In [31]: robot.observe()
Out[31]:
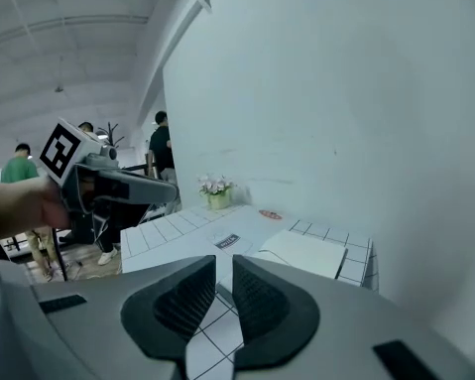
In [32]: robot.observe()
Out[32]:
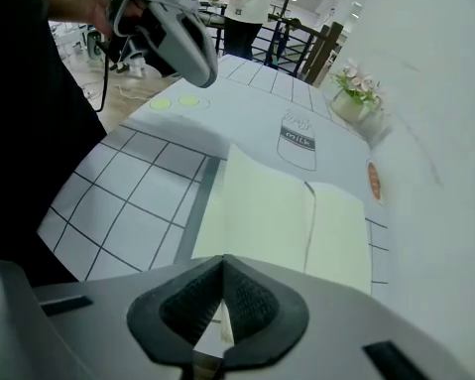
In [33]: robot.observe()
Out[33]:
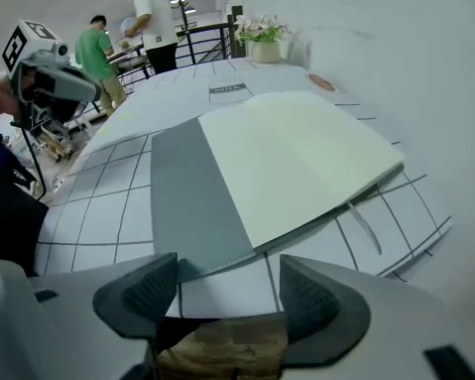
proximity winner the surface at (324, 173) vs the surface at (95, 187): The surface at (324, 173)
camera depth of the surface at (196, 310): 9.1 centimetres
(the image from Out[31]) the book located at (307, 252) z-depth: 38.4 centimetres
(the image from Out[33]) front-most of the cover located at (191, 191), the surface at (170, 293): The surface at (170, 293)
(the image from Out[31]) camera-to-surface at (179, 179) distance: 157.2 centimetres
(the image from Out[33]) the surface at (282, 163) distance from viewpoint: 15.7 centimetres
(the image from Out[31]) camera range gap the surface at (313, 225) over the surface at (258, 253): 10.7 centimetres
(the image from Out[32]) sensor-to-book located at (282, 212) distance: 21.8 centimetres
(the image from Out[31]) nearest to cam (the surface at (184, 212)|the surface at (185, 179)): The surface at (184, 212)
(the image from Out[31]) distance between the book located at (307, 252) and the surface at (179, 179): 147.5 centimetres
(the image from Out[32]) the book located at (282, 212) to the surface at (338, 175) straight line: 18.1 centimetres
